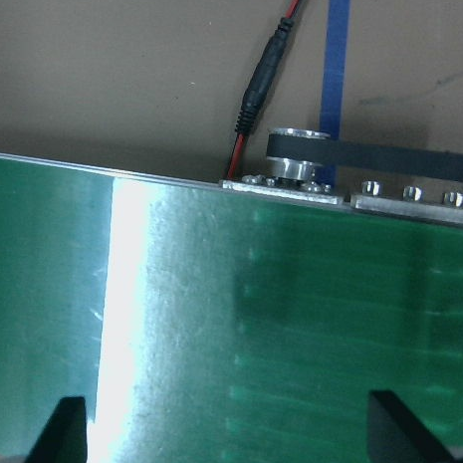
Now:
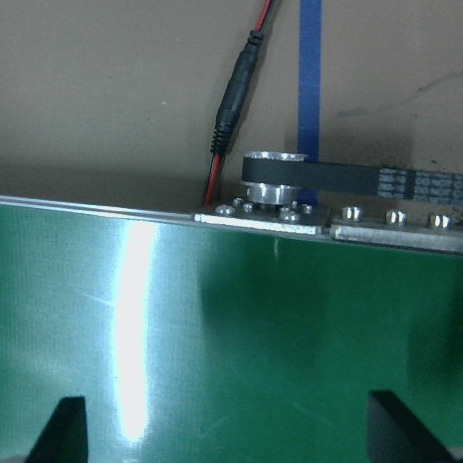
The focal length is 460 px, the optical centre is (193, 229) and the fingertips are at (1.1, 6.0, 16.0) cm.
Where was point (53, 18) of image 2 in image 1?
out of view
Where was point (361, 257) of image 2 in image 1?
[379, 227]
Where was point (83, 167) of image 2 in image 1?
[110, 140]
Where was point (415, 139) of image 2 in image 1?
[432, 129]
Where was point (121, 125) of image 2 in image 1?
[150, 103]
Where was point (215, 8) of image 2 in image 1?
out of view
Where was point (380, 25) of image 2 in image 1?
[405, 20]
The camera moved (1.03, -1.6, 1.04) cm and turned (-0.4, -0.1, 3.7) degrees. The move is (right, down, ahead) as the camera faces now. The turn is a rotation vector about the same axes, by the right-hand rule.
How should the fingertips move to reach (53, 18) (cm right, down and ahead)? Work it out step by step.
In image 1: out of view, so can't triangulate
Depth ≈ 25.4 cm
Right of the camera = (x - centre x) · depth / focal length = (53 - 193) · 25.4 / 460 = -7.7 cm
Down from the camera = (y - centre y) · depth / focal length = (18 - 229) · 25.4 / 460 = -11.7 cm
Offset = (right, down, depth) - fingertips = (-7.7, -11.7, 25.4) - (1.1, 6.0, 16.0) = (-8.8, -17.7, 9.4) cm
Would the fingertips close on that exact spot? no
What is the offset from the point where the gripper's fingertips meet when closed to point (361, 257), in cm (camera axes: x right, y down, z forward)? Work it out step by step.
In image 1: (379, 227)
Lens distortion: small
Without the rotation = (379, 227) rotated by (0.4, 0.1, -3.7) degrees = (379, 212)
Parallax in y = 212 - 257 = -45 px
Pixels from centre = 212 - 229 = -17 px
Depth = (focal length · move down - pixels from centre · move ahead) / parallax = (460 · (-1.6) - (-17) · 1.04) / (-45) = (-736 - (-17.68)) / (-45) = -718.32 / (-45) = 16.0 cm
Right of the camera = (x - centre x) · depth / focal length = (361 - 193) · 16.0 / 460 = 5.8 cm
Down from the camera = (y - centre y) · depth / focal length = (257 - 229) · 16.0 / 460 = 1.0 cm
Offset = (right, down, depth) - fingertips = (5.8, 1.0, 16.0) - (1.1, 6.0, 16.0) = (4.7, -5.0, 0.0) cm
Would the fingertips close on that exact spot? no
